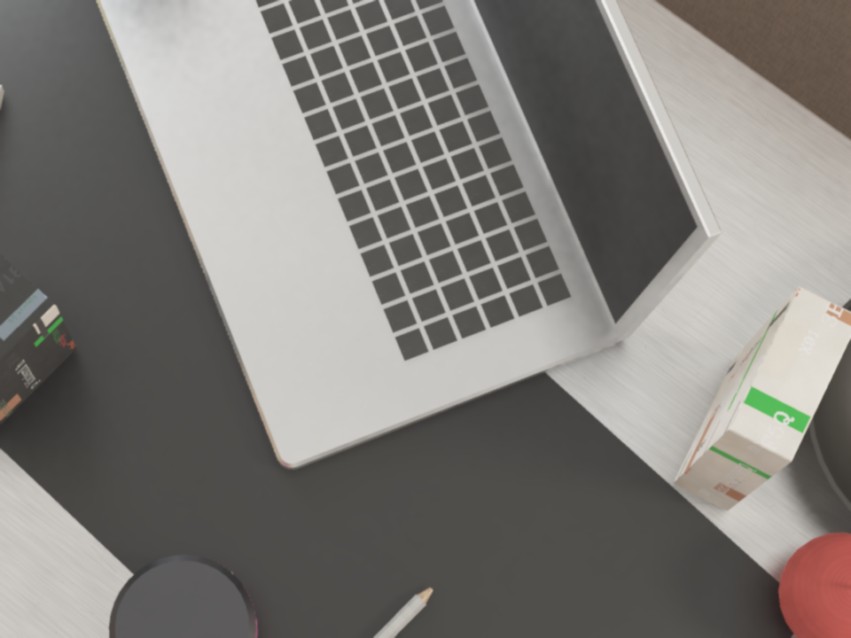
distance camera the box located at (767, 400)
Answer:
From where the picture was taken, the box located at (767, 400) is about 110 cm away.
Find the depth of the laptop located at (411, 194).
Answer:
Along the camera's viewing axis, the laptop located at (411, 194) is 129 cm out.
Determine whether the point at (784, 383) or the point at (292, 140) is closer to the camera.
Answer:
Of the point at (784, 383) and the point at (292, 140), the camera is closer to the point at (784, 383).
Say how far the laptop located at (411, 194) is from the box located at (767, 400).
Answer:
The actual distance between the laptop located at (411, 194) and the box located at (767, 400) is close to 29 cm.
